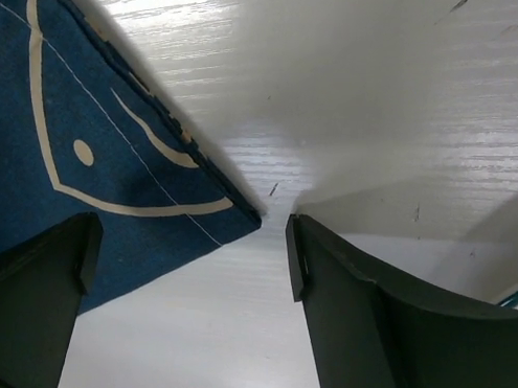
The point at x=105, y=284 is 0.0 centimeters above the table.
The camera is 11.8 centimeters above the table.
